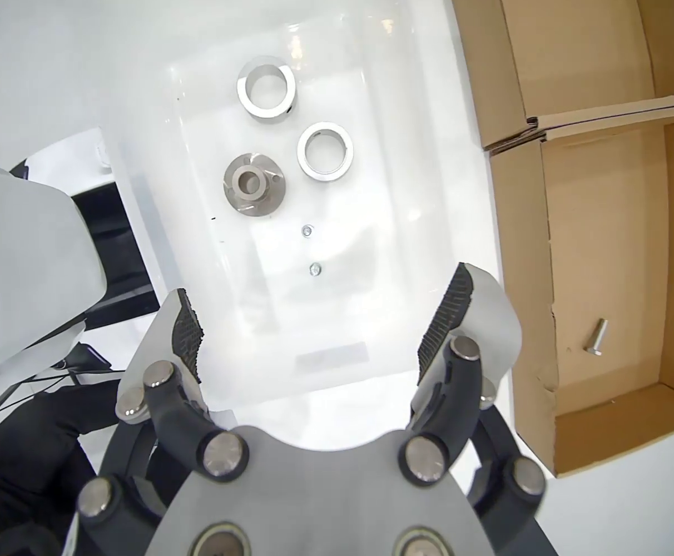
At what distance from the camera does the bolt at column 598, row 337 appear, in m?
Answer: 0.284
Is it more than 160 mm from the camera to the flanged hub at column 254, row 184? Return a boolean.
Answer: true
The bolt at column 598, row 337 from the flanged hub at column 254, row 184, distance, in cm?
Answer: 39.3
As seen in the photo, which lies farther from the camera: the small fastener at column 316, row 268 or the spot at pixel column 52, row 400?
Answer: spot at pixel column 52, row 400
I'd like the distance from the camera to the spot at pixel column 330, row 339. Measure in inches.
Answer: 11.3
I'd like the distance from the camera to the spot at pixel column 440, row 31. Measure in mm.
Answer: 220
